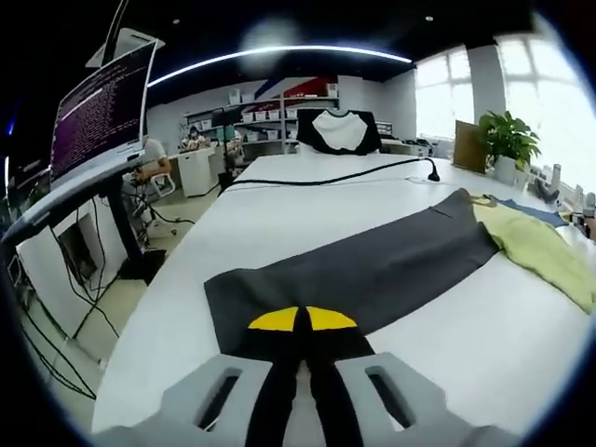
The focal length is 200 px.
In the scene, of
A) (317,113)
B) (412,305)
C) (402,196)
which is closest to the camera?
(412,305)

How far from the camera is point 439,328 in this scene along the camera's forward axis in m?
0.094

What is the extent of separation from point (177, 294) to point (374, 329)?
0.495 ft

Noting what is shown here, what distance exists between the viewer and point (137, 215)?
131.0 centimetres

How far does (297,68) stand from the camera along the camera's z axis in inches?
151.48

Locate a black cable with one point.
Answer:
(336, 179)

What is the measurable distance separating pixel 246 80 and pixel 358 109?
311.3cm

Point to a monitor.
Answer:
(98, 107)

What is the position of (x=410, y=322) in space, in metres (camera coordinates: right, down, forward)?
(0.070, 0.068, 0.104)

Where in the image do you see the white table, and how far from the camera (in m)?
(279, 219), 0.255 m

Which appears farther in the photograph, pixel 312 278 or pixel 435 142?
pixel 435 142

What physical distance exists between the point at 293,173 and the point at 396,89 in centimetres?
508.3

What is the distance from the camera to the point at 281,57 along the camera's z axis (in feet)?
10.658

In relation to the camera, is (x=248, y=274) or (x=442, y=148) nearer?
(x=248, y=274)

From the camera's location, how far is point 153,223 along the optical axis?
6.216 ft

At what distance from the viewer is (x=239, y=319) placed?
11.3 cm

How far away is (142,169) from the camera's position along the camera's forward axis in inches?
54.62

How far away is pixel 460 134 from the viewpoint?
68.9 cm

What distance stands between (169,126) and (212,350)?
639.9 centimetres

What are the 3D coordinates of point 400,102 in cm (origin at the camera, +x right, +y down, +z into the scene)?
(233.3, -287.4, 371.1)
